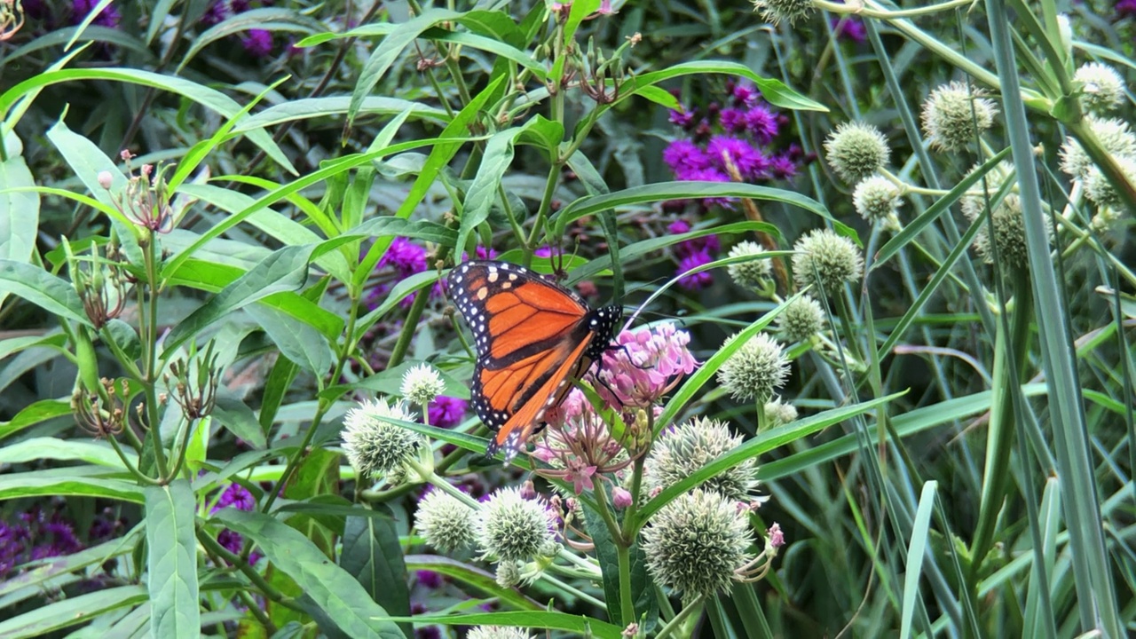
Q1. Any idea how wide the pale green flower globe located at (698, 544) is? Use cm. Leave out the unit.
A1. 2.2

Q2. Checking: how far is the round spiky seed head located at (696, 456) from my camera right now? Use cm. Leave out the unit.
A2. 33.0

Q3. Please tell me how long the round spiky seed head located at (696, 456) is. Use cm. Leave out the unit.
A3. 2.3

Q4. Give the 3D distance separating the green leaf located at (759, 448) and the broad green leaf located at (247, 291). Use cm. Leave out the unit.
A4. 12.4

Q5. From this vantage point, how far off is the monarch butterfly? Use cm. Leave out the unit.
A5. 36.1

